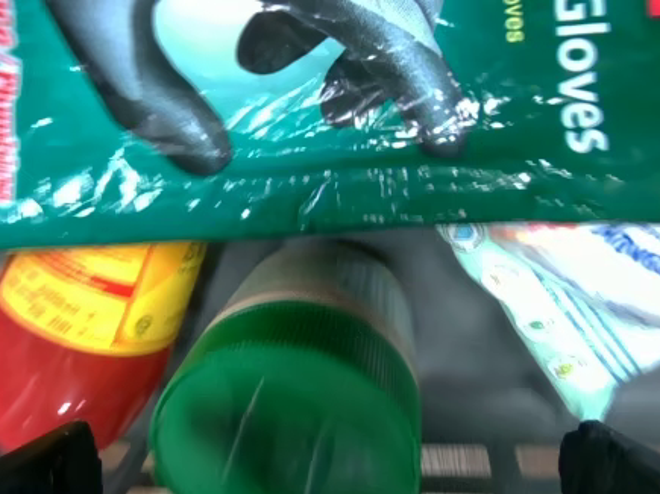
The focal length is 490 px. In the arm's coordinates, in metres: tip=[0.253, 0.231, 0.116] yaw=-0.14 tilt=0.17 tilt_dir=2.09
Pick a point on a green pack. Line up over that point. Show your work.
Green pack: at (116, 120)
Spot straight below the gripper: (339, 411)
Error right in the image ≈ -0.052 m
Error up in the image ≈ 0.059 m
Image right, in the arm's axes = (cos(yaw), sin(yaw)) = (cos(-0.14), sin(-0.14)) = (0.990, -0.140)
Image up, in the arm's axes = (-sin(yaw), cos(yaw)) = (0.140, 0.990)
Move = error right · image right + error up · image up = -0.052 · (0.990, -0.140) + 0.059 · (0.140, 0.990) = (-0.043, 0.066) m
Target = tip + move = (0.253, 0.231) + (-0.043, 0.066) = (0.210, 0.297) m
Distance to move = √((-0.043)² + 0.066²) = 0.079 m
Lined up to begin with (within 0.02 m)? 0.079 ≥ 0.02, so no
